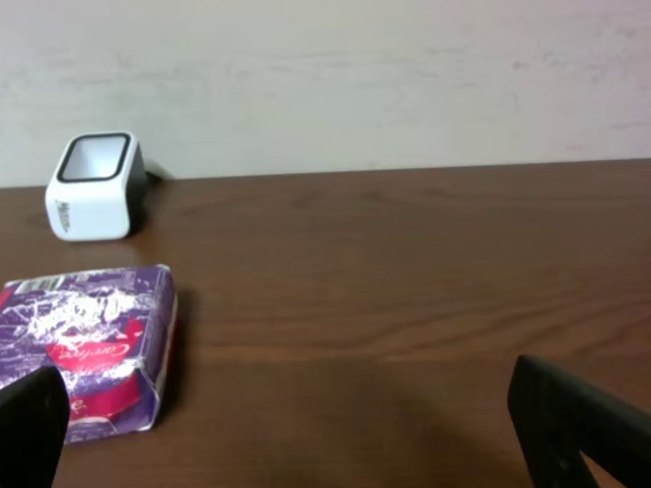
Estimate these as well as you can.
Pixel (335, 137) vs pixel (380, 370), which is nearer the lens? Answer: pixel (380, 370)
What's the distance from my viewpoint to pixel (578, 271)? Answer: 42.6 cm
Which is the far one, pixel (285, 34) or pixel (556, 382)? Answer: pixel (285, 34)
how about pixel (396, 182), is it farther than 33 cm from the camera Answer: yes
